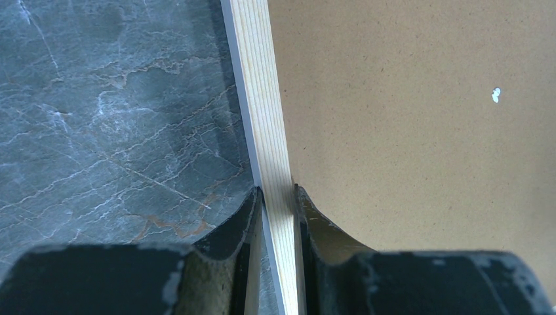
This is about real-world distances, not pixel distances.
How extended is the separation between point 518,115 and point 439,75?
0.252 ft

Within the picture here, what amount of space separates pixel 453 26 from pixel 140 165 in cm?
18.2

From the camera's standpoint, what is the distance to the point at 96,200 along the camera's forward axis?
0.133 meters

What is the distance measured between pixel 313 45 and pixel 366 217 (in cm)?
10.8

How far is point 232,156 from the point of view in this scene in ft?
0.488

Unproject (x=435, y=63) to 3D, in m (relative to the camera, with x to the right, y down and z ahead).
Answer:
(0.087, -0.054, 0.161)

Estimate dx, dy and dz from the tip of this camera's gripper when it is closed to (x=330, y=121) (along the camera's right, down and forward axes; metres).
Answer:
(0.028, -0.039, 0.006)

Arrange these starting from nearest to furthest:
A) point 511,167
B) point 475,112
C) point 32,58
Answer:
point 32,58 → point 475,112 → point 511,167

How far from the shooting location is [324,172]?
16.2 cm

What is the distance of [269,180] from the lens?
5.97 inches

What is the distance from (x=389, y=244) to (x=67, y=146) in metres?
0.190

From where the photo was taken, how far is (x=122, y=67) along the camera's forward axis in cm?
12.0

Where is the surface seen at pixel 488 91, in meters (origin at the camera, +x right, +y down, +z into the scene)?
(0.129, -0.042, 0.177)

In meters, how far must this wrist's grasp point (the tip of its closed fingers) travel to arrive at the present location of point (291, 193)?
0.011

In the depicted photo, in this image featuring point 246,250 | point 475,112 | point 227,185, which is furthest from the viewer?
point 475,112

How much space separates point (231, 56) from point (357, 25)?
66mm

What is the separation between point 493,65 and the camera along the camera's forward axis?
0.564 ft

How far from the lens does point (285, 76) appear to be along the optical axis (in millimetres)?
142

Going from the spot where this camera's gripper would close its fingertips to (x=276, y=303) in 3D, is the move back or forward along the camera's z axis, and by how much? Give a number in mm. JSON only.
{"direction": "forward", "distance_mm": 22}

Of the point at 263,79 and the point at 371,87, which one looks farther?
the point at 371,87

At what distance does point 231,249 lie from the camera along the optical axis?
0.242ft

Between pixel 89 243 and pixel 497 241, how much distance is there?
0.281 m

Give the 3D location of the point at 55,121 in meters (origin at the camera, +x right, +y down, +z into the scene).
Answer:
(-0.095, -0.016, 0.118)

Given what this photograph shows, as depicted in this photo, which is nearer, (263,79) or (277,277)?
(263,79)

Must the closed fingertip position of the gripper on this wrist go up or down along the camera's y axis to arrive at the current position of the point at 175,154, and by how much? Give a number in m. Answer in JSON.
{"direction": "up", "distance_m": 0.020}

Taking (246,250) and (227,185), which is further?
(227,185)

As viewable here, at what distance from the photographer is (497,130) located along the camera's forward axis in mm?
188
